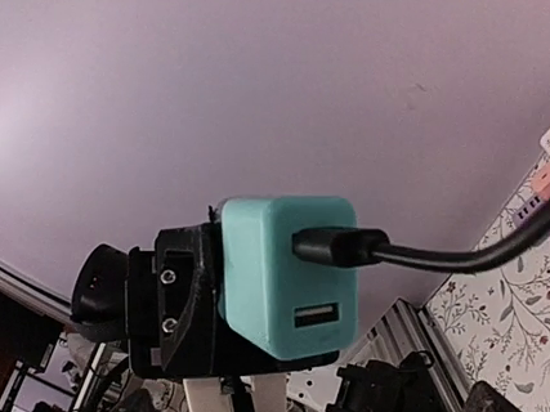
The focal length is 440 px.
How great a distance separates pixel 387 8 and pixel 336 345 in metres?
0.516

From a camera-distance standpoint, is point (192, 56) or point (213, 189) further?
point (213, 189)

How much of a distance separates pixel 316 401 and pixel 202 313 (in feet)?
1.282

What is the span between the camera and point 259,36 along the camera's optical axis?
1.724 ft

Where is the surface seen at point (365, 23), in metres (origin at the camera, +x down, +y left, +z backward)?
(-0.234, -0.114, -0.524)

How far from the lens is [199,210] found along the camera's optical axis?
627 millimetres

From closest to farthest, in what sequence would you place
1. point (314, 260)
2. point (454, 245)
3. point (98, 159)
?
1. point (314, 260)
2. point (98, 159)
3. point (454, 245)

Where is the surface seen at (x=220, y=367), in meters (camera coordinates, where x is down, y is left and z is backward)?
(0.068, 0.023, -0.177)

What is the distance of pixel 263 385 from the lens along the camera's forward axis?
0.188 m

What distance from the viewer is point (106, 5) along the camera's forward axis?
19.48 inches

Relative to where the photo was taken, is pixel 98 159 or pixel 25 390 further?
pixel 25 390

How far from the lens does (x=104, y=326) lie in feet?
0.881

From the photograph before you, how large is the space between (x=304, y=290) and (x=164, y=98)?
1.644 feet

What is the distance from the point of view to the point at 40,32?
0.501 metres

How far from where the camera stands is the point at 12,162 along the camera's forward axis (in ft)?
1.891

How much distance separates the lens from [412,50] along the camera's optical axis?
1.777 ft

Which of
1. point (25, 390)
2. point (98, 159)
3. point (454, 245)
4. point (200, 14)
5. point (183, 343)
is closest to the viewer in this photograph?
point (183, 343)

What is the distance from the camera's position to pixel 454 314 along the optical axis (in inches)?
22.94

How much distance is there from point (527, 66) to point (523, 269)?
0.983 ft

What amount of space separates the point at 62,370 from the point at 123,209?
14.371ft

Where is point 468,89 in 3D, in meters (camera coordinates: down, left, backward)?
(-0.164, -0.273, -0.567)

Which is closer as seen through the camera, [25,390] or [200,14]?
[200,14]

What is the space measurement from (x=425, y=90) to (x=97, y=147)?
462mm
